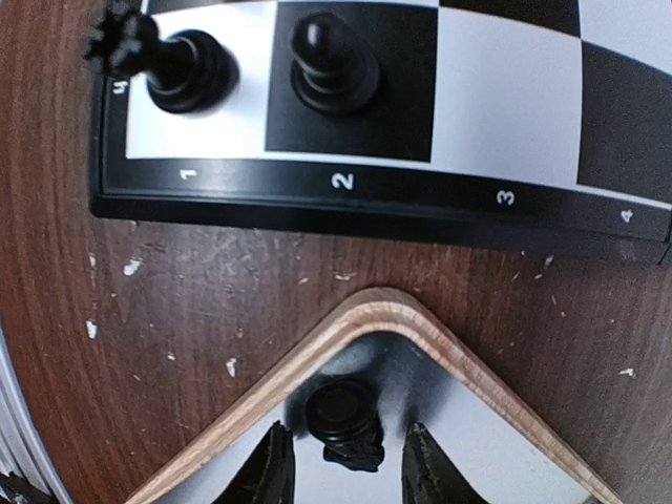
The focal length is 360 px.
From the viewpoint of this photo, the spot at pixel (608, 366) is 8.6 cm away.
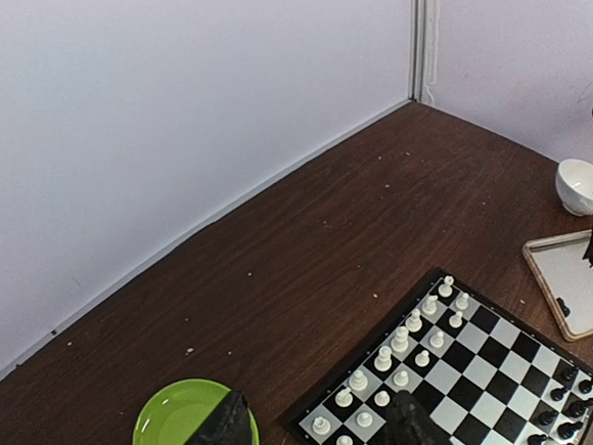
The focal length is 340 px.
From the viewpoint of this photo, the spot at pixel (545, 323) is 35.6 cm away.
